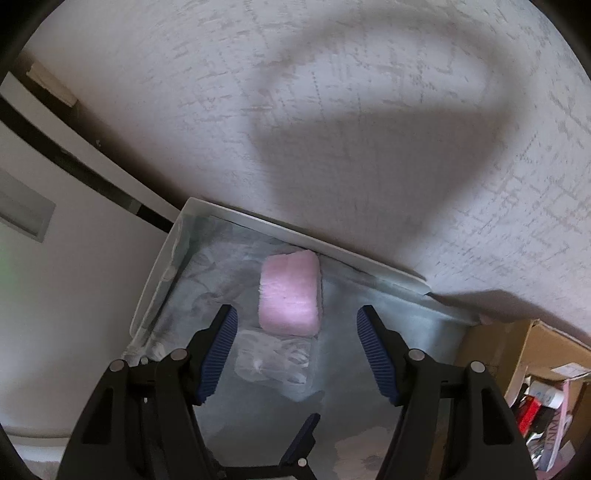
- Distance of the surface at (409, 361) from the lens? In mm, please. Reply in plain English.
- The surface at (409, 361) is at a depth of 69 mm.
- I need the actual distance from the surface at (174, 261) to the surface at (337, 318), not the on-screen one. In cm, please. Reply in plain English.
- The direct distance between the surface at (174, 261) and the surface at (337, 318) works out to 17.7 cm.
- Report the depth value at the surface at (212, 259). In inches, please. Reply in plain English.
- In camera coordinates, the surface at (212, 259) has a depth of 9.8 in.
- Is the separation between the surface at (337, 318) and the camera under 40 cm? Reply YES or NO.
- YES
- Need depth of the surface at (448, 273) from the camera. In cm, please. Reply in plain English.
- Relative to the camera, the surface at (448, 273) sits at a depth of 14.0 cm.
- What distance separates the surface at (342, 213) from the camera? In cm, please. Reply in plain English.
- The distance from the camera to the surface at (342, 213) is 14.2 cm.
